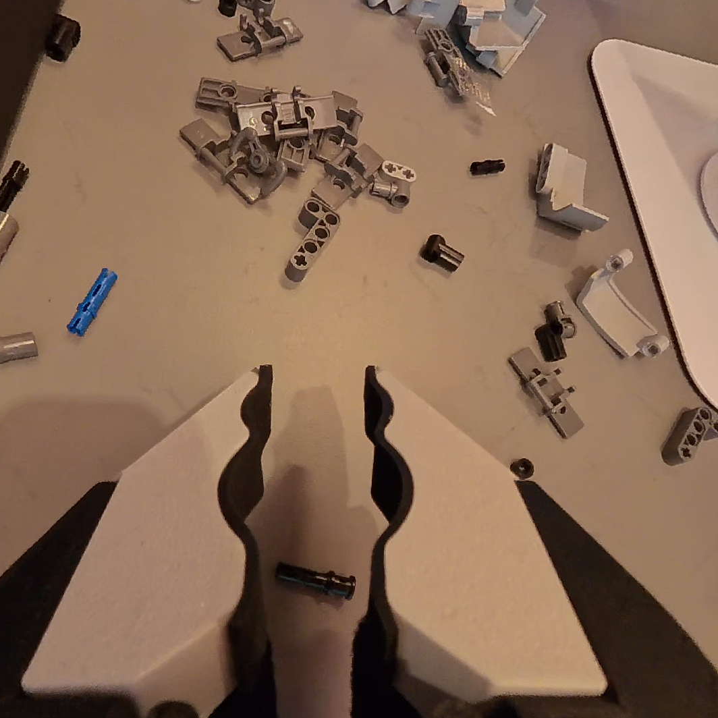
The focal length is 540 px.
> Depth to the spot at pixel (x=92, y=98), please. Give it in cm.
about 20.5 centimetres
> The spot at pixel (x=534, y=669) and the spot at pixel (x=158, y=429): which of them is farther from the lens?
the spot at pixel (x=158, y=429)
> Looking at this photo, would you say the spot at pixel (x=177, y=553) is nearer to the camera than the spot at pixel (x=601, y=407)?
yes
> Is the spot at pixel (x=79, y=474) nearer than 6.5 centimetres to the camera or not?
no
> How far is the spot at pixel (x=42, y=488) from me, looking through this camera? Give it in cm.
about 14.3 centimetres
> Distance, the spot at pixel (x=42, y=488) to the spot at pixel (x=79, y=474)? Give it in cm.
about 1.0 centimetres
